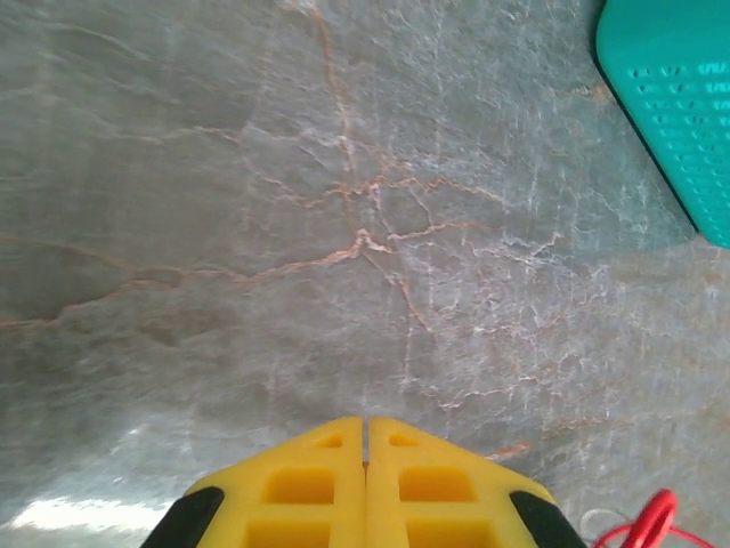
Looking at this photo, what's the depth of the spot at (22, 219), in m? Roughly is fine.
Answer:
~0.09 m
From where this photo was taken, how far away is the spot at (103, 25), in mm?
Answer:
~94 mm
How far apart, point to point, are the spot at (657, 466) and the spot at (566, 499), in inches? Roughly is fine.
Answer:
~5 in
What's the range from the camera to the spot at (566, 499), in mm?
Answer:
~232 mm
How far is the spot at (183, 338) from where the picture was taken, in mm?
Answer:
~110 mm
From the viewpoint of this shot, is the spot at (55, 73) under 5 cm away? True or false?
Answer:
False
